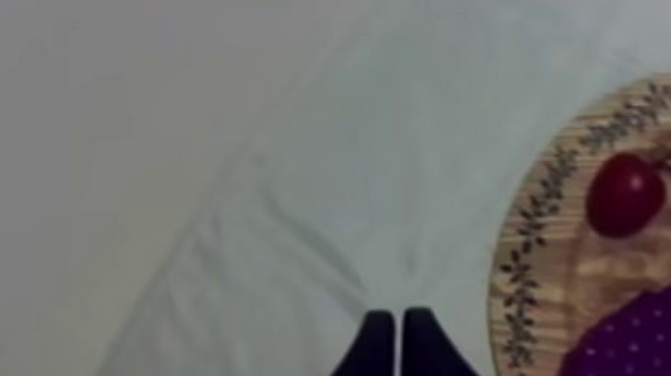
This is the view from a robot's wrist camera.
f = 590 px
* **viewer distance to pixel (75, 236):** 465 millimeters
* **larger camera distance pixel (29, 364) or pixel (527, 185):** pixel (29, 364)
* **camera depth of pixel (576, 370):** 313 millimeters
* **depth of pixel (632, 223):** 343 millimeters
